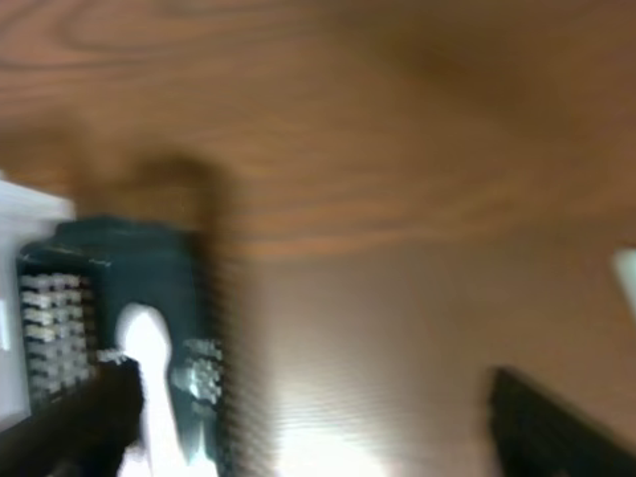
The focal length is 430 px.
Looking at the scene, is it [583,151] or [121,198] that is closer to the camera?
[583,151]

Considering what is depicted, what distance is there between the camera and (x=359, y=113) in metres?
0.361

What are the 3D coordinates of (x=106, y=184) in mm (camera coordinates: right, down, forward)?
(-190, -48, 383)

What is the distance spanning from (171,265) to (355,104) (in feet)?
0.688

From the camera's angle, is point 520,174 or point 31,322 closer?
point 31,322

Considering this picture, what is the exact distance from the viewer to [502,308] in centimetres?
34.5

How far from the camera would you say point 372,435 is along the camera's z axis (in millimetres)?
352

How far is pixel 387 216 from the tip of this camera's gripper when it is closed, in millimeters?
273

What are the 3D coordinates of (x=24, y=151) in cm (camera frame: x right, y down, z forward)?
(-27.3, -8.1, 39.3)

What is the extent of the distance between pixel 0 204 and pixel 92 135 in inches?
3.74

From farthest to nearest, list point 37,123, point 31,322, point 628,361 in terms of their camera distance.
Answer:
point 37,123 → point 628,361 → point 31,322

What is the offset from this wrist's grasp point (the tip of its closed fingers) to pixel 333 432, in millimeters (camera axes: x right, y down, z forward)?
(14, 126, 261)

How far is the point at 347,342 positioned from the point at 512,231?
0.160 m

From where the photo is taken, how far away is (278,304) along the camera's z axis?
1.194ft

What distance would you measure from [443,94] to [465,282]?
6.12 inches

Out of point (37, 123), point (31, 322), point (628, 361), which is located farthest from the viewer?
point (37, 123)

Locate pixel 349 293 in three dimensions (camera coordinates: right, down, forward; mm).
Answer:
(26, 46, 358)

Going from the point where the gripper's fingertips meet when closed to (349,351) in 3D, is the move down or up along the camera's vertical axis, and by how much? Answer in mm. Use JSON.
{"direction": "down", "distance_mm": 59}

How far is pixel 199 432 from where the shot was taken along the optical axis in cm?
36.2

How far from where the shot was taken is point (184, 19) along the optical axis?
1.245 ft

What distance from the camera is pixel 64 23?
0.391 metres

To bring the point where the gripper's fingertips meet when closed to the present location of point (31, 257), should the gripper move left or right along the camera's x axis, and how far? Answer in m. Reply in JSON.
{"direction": "left", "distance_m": 0.202}

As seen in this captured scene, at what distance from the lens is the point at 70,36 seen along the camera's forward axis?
390 millimetres

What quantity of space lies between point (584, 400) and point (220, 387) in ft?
0.959

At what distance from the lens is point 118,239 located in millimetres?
355

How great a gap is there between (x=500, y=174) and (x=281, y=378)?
24.6 centimetres

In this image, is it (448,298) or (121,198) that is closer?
(448,298)
